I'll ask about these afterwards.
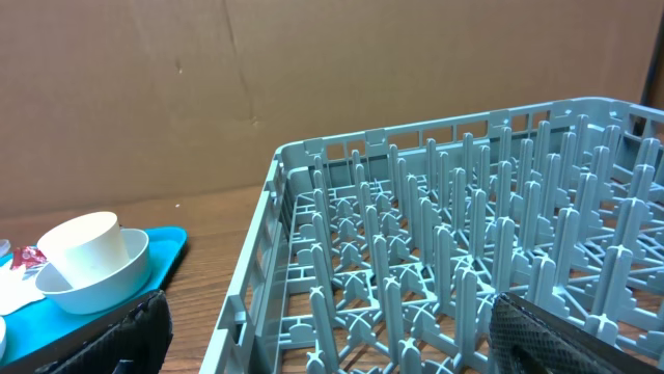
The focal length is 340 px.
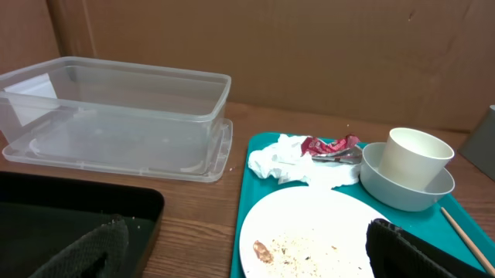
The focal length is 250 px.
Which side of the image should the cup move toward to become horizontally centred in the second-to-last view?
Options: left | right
right

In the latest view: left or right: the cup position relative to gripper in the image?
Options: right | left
right

